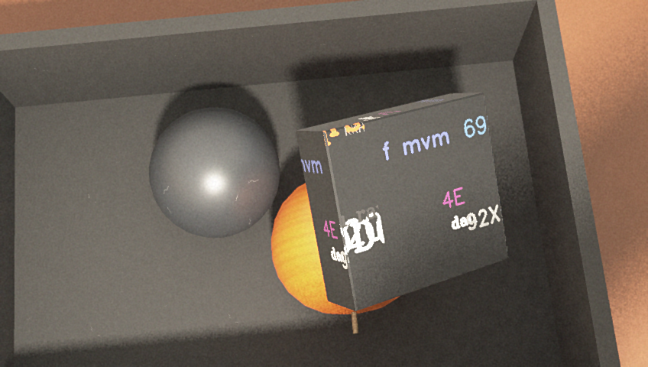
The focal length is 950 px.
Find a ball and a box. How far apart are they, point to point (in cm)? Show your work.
Ball: pixel (214, 172), depth: about 45.4 cm
Box: pixel (403, 198), depth: about 40.8 cm
Gap across the image: about 8.7 cm
Depth gap = 45.4 - 40.8 = 4.6 cm
Straight-line distance = sqrt(gap across the image^2 + depth gap^2) = sqrt(8.7^2 + 4.6^2) = 9.8 cm
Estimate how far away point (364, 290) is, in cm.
40.1
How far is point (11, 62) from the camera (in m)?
0.48
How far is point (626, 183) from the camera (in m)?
0.52
